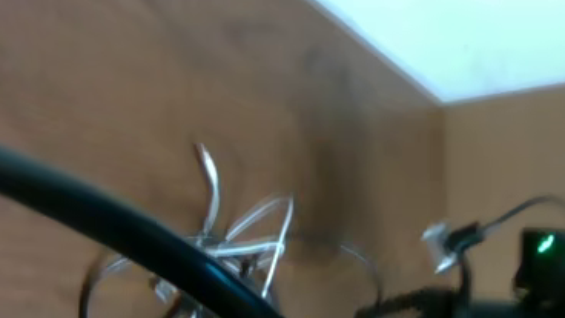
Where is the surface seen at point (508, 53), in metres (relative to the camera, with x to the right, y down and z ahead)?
(0.382, -0.180, 0.802)

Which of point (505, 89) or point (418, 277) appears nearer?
point (418, 277)

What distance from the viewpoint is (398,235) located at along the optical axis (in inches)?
32.64

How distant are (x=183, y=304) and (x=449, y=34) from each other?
55.7cm

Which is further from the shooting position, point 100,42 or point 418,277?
point 418,277

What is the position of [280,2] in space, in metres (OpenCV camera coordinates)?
(-0.001, -0.185, 0.602)

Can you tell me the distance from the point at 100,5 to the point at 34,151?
0.410 ft

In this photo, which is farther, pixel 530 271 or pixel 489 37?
pixel 489 37

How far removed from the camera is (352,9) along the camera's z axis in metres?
0.672

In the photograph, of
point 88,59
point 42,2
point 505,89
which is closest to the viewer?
point 42,2

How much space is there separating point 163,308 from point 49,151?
0.487ft

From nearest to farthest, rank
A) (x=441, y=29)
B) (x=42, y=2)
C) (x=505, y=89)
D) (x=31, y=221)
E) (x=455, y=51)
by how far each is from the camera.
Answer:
(x=31, y=221)
(x=42, y=2)
(x=441, y=29)
(x=455, y=51)
(x=505, y=89)

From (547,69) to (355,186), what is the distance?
1.536 feet

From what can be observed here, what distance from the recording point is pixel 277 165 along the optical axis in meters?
0.561

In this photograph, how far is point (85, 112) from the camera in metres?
0.376

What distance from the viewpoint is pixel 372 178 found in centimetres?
76.4

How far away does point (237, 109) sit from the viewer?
20.24 inches

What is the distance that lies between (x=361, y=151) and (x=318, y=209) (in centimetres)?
16.0

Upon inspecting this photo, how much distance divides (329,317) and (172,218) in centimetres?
27.9

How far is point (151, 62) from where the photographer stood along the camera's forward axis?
43.2 centimetres

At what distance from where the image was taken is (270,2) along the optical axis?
0.586 meters

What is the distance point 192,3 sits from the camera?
0.480 metres

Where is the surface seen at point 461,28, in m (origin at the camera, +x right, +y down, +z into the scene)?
(0.268, -0.196, 0.723)
